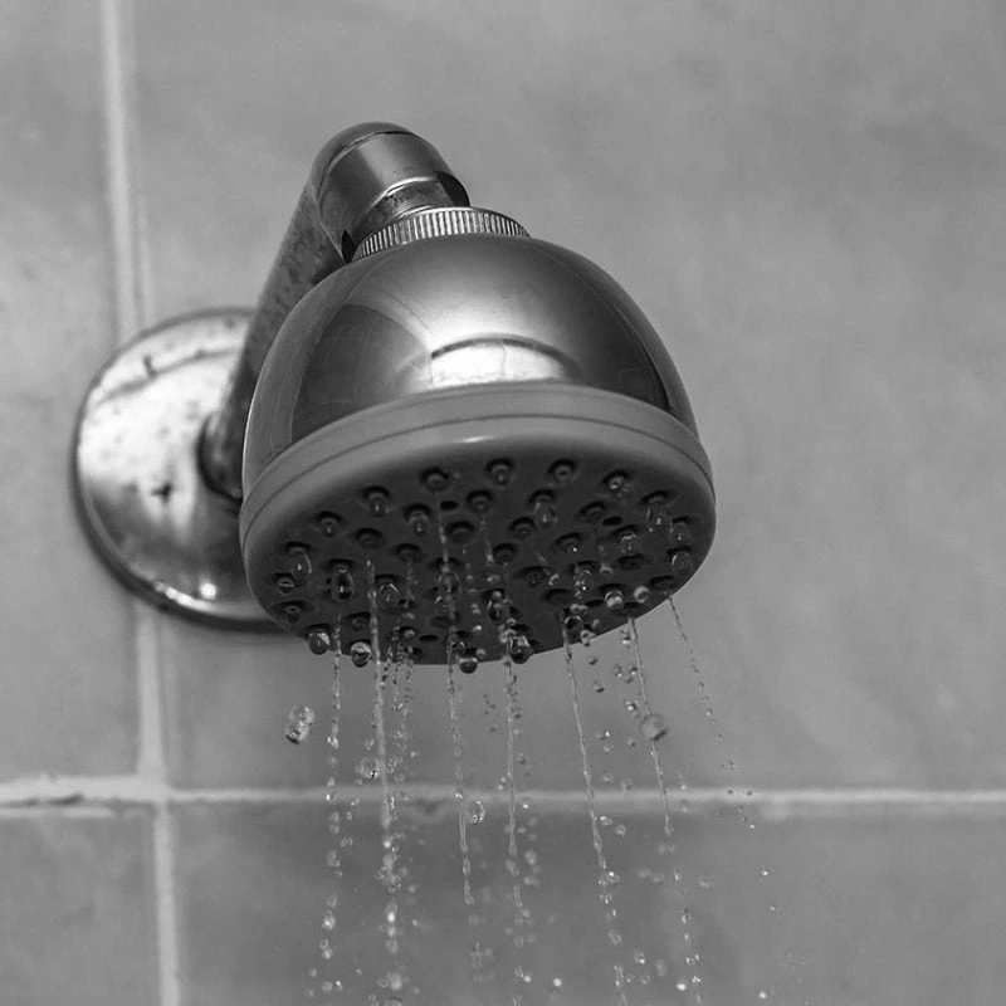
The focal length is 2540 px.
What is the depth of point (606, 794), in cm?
56.1
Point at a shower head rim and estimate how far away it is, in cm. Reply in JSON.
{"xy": [465, 454], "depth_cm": 41.5}
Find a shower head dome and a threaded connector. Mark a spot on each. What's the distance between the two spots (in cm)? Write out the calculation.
Shower head dome: at (470, 453), depth ≈ 41.5 cm
Threaded connector: at (439, 228), depth ≈ 45.9 cm
Offset in the image plane ≈ 4.2 cm
Depth offset = 45.9 - 41.5 = 4.4 cm
Total distance = √(offset in the image plane² + depth offset²) = √(4.2² + 4.4²) = 6.1 cm
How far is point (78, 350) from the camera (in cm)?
57.0
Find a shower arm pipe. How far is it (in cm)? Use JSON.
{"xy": [317, 249], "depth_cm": 50.0}
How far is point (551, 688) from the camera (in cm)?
56.9
